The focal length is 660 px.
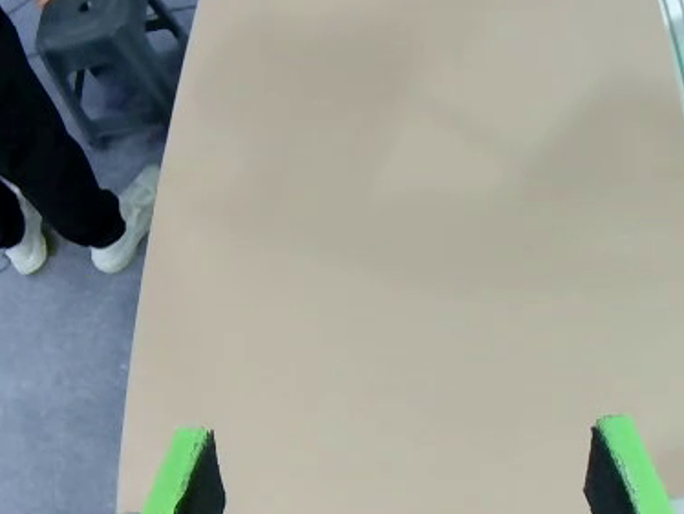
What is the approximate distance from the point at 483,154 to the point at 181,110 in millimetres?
359

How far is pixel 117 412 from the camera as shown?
1581 mm

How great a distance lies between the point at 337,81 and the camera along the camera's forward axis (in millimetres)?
753

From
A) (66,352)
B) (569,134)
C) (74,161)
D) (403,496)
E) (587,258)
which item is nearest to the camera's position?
(403,496)

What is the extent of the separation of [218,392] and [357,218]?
228 millimetres

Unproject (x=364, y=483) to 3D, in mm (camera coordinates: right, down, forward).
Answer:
(19, 212, 597)

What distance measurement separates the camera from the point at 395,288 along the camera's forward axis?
658 millimetres

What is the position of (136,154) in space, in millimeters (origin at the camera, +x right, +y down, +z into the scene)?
(-595, -292, 1835)

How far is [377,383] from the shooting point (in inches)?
24.73

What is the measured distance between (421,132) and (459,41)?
0.447 ft

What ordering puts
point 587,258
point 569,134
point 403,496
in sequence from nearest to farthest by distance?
point 403,496 → point 587,258 → point 569,134

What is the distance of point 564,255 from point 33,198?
3.671 ft

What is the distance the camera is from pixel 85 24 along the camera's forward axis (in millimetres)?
1484

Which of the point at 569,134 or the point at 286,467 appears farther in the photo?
the point at 569,134

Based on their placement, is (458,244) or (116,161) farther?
(116,161)

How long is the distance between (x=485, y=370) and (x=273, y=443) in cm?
21.6

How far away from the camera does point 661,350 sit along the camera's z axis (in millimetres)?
599

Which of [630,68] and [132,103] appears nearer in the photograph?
[630,68]

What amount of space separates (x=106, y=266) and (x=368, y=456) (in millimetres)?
1253

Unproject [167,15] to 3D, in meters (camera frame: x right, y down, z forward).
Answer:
(-0.499, -0.671, 1.736)

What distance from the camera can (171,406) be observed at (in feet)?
2.123

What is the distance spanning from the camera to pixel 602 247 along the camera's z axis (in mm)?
643

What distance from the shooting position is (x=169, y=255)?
706 mm
